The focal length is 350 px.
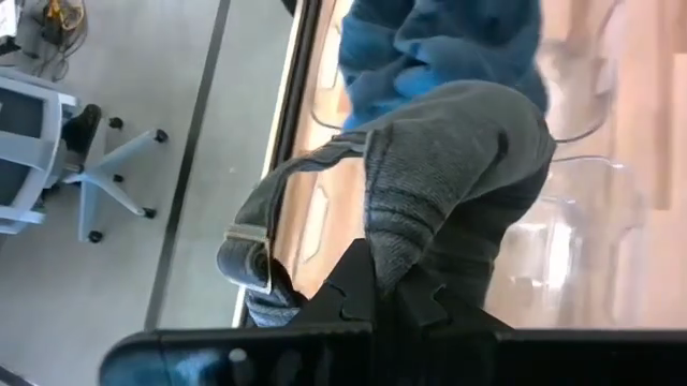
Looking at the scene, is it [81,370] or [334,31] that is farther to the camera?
[81,370]

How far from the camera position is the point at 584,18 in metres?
0.371

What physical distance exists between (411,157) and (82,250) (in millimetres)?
2271

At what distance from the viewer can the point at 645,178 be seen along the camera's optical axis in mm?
324

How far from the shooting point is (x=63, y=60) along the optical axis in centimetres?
222.2

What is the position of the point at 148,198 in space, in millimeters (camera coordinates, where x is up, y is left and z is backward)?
(-14, 984, -1718)

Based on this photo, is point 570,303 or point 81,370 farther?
point 81,370

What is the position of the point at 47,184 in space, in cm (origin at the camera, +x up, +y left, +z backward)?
(4.4, 118.3, -136.0)

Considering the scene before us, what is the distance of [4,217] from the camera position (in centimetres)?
123.8

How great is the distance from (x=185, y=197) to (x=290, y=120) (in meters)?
1.356

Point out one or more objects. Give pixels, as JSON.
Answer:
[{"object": "back strap", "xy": [258, 219]}]

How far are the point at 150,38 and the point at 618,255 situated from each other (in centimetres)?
230.7

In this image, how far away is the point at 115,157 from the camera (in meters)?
1.732

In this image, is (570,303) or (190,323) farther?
(190,323)

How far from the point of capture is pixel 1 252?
82.52 inches

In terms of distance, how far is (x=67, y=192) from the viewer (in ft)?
6.439

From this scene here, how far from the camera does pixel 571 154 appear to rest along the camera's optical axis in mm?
352

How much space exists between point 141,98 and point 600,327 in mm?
2161
